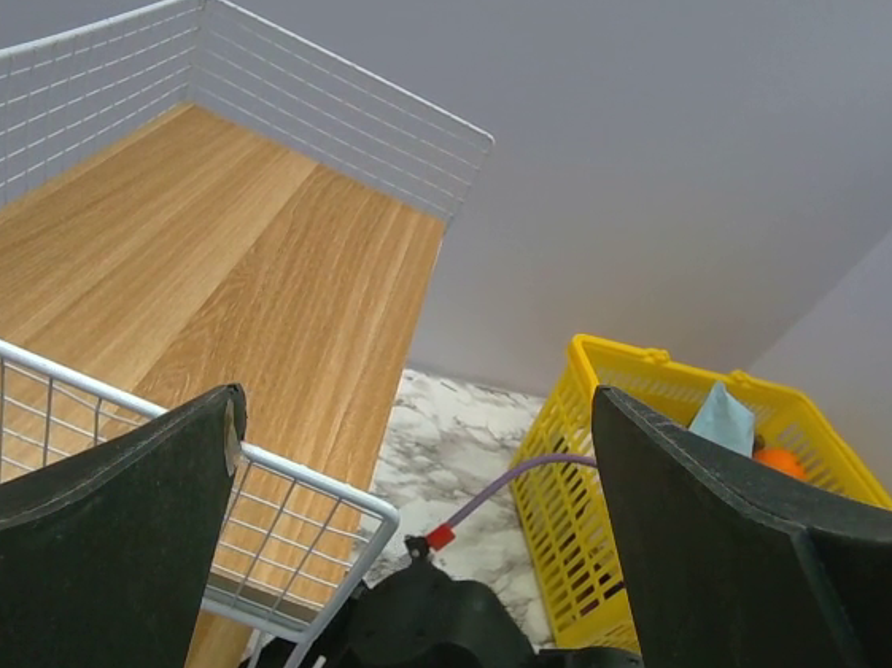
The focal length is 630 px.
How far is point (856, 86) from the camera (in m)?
0.753
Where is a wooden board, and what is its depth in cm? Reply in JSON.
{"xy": [202, 256], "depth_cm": 29.7}
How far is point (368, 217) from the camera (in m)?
0.394
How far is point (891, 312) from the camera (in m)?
0.889
